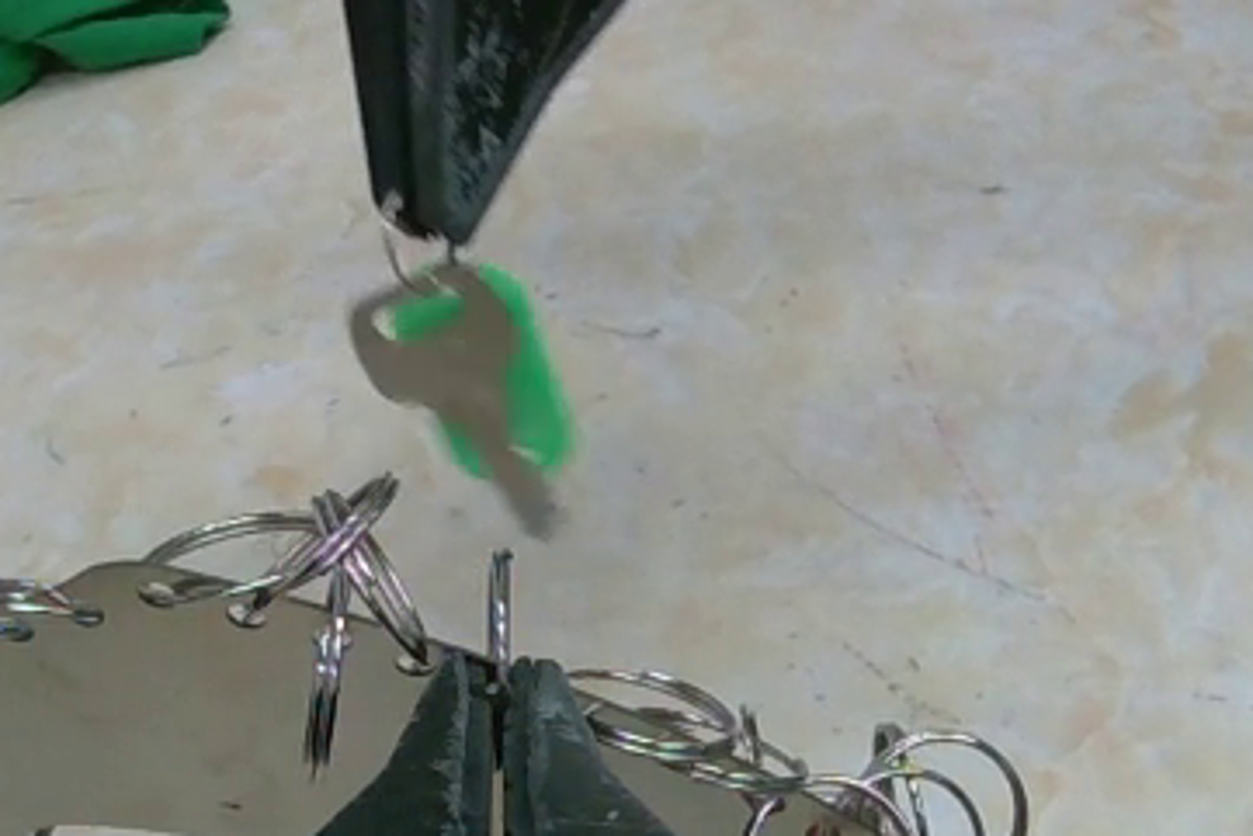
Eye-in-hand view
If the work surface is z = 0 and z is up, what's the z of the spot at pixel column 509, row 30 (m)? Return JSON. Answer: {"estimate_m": 0.168}
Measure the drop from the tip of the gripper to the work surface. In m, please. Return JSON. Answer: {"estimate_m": 0.137}
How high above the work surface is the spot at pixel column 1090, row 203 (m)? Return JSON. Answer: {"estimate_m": 0.000}
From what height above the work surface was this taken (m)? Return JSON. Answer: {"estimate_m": 0.254}
